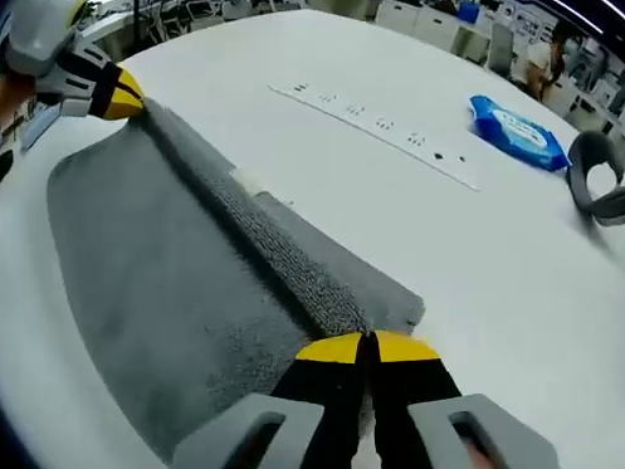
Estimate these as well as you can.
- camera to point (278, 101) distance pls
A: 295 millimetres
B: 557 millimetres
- A: 295 millimetres
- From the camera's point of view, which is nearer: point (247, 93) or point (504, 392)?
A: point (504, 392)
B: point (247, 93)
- A: point (504, 392)
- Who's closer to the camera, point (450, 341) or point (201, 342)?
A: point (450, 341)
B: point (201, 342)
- B: point (201, 342)
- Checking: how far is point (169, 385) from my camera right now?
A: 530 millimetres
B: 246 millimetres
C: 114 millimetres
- C: 114 millimetres
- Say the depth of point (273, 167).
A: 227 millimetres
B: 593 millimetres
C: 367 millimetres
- A: 227 millimetres
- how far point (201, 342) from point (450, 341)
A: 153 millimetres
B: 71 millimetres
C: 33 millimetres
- A: 153 millimetres
